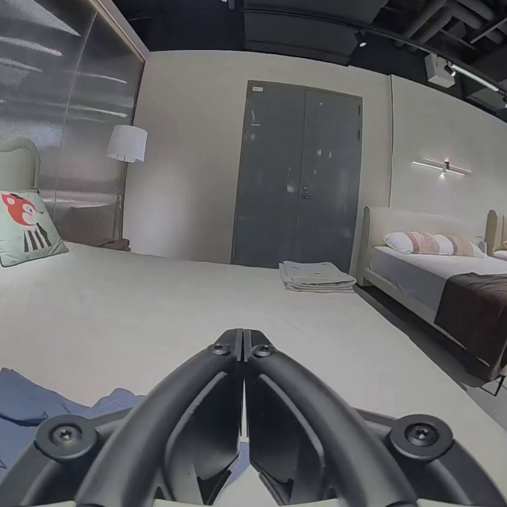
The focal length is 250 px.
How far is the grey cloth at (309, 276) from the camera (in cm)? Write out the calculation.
Actual size ~ 31.5 cm
Opposite edges: (281, 276), (354, 278)
Apparent size = sqrt((354 - 281)**2 + (278 - 276)**2) = 73 px
Distance from the camera = focal length * actual size / apparent size = 250 * 31.5 / 73 = 107.9 cm
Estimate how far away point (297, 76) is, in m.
2.765
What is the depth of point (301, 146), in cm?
282.4
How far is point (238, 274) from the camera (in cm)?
114.5
